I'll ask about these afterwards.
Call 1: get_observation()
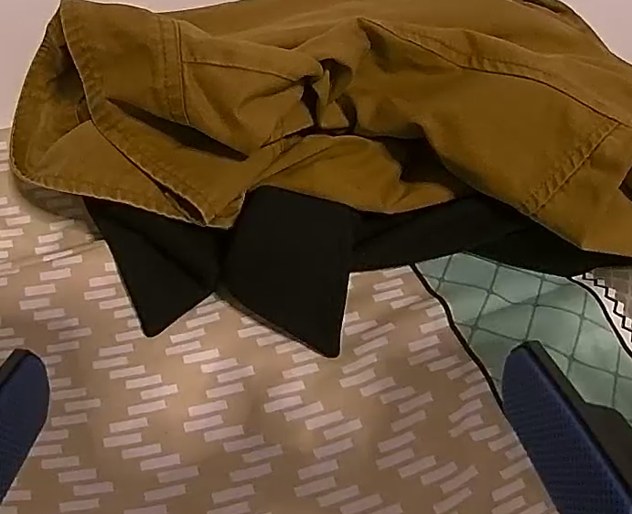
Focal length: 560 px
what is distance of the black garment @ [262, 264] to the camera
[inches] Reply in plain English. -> The depth of the black garment @ [262, 264] is 10.3 inches.
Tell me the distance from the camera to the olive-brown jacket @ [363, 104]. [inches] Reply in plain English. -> From the viewpoint of this photo, the olive-brown jacket @ [363, 104] is 11.1 inches away.
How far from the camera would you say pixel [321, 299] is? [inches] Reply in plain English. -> Judging by eye, pixel [321, 299] is 10.3 inches from the camera.
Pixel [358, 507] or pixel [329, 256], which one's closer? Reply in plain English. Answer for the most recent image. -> For pixel [329, 256] versus pixel [358, 507], closer to the camera is pixel [358, 507].
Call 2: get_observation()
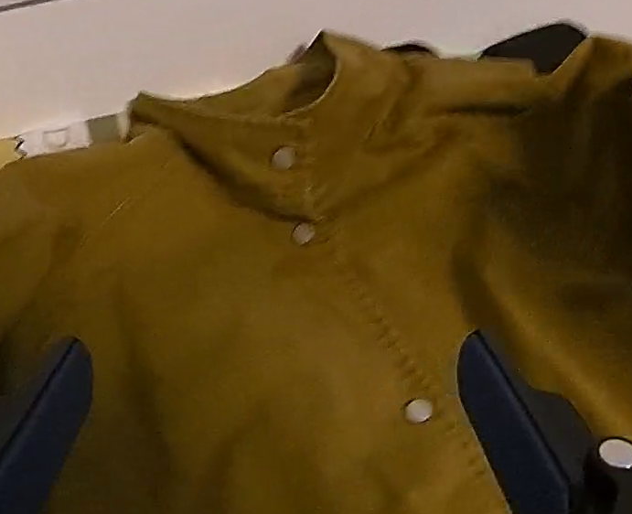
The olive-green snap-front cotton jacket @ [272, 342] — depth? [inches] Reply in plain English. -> From the lens, the olive-green snap-front cotton jacket @ [272, 342] is about 10.6 inches away.
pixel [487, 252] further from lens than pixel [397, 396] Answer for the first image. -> yes
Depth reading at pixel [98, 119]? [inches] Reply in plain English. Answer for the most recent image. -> Judging by eye, pixel [98, 119] is 14.4 inches from the camera.
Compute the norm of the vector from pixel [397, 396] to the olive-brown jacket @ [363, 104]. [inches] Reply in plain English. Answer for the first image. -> Taking depth into account, pixel [397, 396] and the olive-brown jacket @ [363, 104] are 5.7 inches apart.
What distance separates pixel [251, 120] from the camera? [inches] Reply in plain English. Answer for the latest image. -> The camera's distance to pixel [251, 120] comes out to 13.3 inches.
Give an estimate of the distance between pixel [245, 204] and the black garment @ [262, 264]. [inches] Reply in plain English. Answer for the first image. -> The straight-line distance between pixel [245, 204] and the black garment @ [262, 264] is 1.2 inches.
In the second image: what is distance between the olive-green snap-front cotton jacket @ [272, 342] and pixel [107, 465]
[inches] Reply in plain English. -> The distance of the olive-green snap-front cotton jacket @ [272, 342] from pixel [107, 465] is about 3.8 inches.
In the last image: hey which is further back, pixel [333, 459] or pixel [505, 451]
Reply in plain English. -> Between pixel [333, 459] and pixel [505, 451], the object deeper in the scene is pixel [333, 459].
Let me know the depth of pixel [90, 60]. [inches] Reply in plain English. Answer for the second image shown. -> The distance between the lens and pixel [90, 60] is 13.3 inches.
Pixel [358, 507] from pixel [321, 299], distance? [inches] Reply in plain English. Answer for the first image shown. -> The direct distance between pixel [358, 507] and pixel [321, 299] works out to 3.8 inches.
